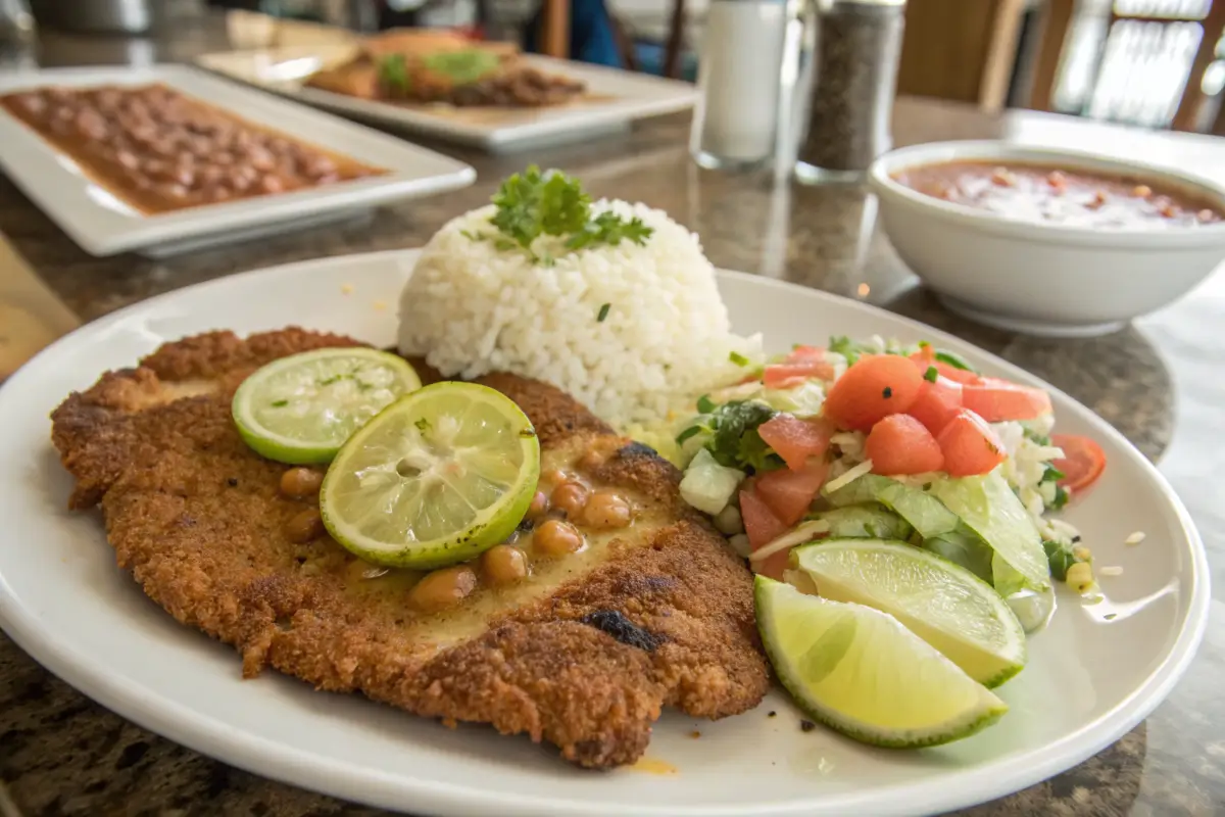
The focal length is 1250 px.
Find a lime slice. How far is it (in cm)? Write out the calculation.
Position in the image: (869, 671)
Opposite edges: (758, 615), (981, 728)
Size in the image = √((981 - 758)² + (728 - 615)²) = 250 px
Actual size ≈ 4.7 cm
Distance from the camera = focal length × actual size / size in the image = 1250 × 4.7 / 250 = 23.5 cm
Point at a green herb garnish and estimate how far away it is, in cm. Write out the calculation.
Position in the image: (556, 214)
Opposite edges: (492, 200), (650, 234)
Size in the image = √((650 - 492)² + (234 - 200)²) = 162 px
Actual size ≈ 4.8 cm
Distance from the camera = focal length × actual size / size in the image = 1250 × 4.8 / 162 = 37.0 cm
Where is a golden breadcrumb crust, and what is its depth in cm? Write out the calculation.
Position in the image: (375, 642)
Opposite edges: (56, 446), (762, 691)
Size in the image = √((762 - 56)² + (691 - 446)²) = 747 px
Actual size ≈ 15.5 cm
Distance from the camera = focal length × actual size / size in the image = 1250 × 15.5 / 747 = 25.9 cm
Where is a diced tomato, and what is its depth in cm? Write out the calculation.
Position in the image: (872, 391)
Opposite edges: (826, 416), (918, 369)
Size in the image = √((918 - 826)² + (416 - 369)²) = 103 px
Actual size ≈ 2.4 cm
Distance from the camera = focal length × actual size / size in the image = 1250 × 2.4 / 103 = 29.1 cm
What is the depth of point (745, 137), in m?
0.586
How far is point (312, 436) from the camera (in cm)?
29.8
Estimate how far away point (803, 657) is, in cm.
24.7
